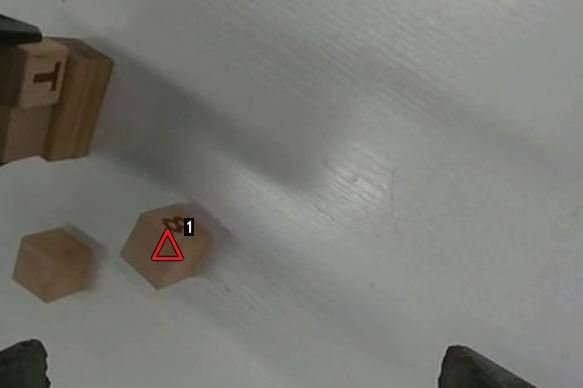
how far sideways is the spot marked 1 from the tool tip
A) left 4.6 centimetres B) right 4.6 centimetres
A
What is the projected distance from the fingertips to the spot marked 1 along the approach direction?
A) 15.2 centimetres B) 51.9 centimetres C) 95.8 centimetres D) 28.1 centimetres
A
